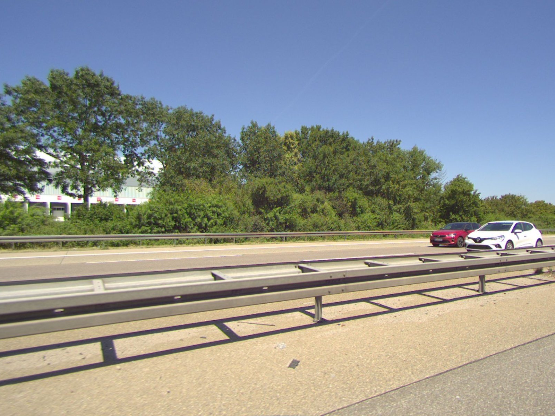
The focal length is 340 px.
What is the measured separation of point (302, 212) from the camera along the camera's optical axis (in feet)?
102

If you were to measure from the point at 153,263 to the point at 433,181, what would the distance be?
5402 centimetres

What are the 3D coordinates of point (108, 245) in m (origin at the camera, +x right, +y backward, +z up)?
(-9.31, -19.07, -1.99)

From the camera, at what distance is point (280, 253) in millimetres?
14231

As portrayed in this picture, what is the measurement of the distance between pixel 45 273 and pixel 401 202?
110 feet

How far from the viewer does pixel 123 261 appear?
11572 mm

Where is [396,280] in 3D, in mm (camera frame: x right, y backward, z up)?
(1777, -5017, -1041)

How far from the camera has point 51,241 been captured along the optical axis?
20.1 metres

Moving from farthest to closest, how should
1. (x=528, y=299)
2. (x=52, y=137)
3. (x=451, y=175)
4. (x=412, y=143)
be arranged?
(x=412, y=143), (x=451, y=175), (x=52, y=137), (x=528, y=299)

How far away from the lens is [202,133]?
121 feet

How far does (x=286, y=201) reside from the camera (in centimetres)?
2910

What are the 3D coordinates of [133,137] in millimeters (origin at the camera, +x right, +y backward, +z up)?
(-14678, -35129, 6891)

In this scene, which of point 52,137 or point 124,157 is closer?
point 52,137

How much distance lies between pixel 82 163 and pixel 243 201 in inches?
763

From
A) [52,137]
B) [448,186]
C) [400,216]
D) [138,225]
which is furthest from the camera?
[448,186]

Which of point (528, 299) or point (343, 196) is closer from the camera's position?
point (528, 299)

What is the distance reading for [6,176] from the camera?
3484 centimetres

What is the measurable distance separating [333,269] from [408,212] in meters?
35.1

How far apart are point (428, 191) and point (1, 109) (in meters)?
54.6

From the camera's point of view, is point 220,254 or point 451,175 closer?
point 220,254

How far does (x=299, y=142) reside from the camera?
1810 inches

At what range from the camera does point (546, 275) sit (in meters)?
8.27

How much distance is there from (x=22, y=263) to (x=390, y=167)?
3779 centimetres
